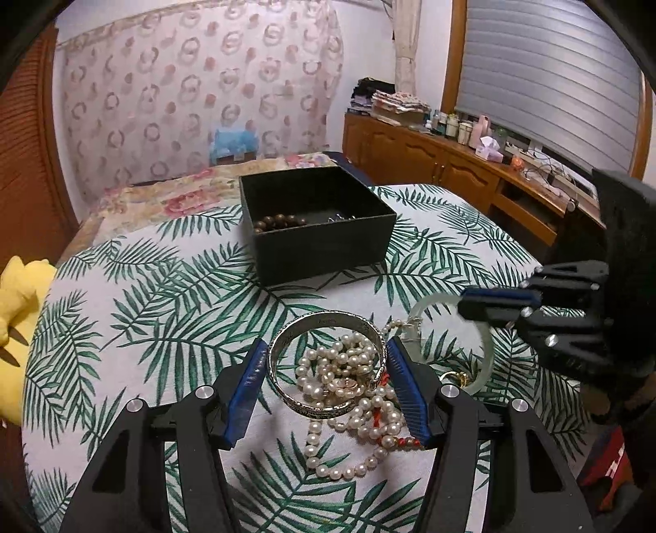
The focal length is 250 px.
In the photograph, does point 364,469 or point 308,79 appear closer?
point 364,469

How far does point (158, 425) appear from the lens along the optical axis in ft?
0.190

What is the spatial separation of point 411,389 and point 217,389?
2.77 inches

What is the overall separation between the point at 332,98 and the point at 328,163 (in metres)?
1.009

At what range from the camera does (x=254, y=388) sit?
0.304ft

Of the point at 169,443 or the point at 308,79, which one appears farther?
the point at 308,79

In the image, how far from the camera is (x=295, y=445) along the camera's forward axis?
12.7 cm

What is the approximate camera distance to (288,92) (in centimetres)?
159.0

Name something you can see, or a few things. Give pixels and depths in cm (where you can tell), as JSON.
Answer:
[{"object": "gold ring", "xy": [460, 376]}, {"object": "wooden sideboard", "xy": [451, 168], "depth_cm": 120.7}, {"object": "open black box", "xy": [316, 222]}, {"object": "flowered bed", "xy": [172, 197], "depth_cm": 96.6}, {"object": "yellow plush toy", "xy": [21, 287]}, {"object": "brown bead bracelet", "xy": [275, 224]}]

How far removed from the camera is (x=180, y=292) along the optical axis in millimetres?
204

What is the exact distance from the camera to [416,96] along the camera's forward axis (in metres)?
1.608

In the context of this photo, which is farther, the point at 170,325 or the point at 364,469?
the point at 170,325

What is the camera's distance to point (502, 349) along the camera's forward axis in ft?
0.608

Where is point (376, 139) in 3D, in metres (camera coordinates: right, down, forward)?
(0.373, -1.069, 1.695)

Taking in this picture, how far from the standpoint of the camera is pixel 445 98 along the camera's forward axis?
1388mm

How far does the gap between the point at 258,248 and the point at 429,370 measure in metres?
0.146

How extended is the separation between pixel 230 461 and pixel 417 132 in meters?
1.786

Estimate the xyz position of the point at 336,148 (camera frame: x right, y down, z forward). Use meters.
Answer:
(0.083, -1.212, 2.125)
